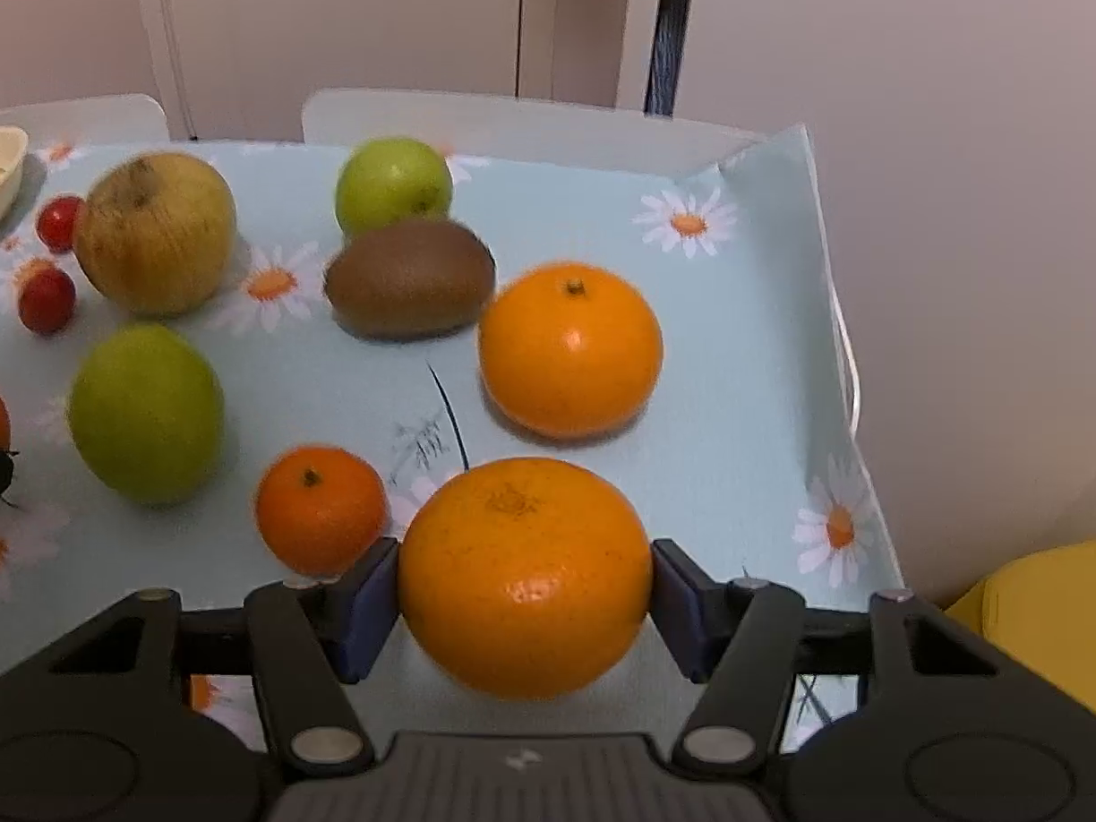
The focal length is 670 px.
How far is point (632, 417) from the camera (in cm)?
24.0
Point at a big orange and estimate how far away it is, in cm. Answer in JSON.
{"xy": [524, 569], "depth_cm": 11.7}
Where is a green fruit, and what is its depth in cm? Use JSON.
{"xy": [146, 403], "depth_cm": 17.8}
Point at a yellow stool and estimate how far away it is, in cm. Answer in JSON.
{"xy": [1057, 609], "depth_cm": 51.3}
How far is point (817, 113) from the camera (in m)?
0.377
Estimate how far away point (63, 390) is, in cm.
23.7
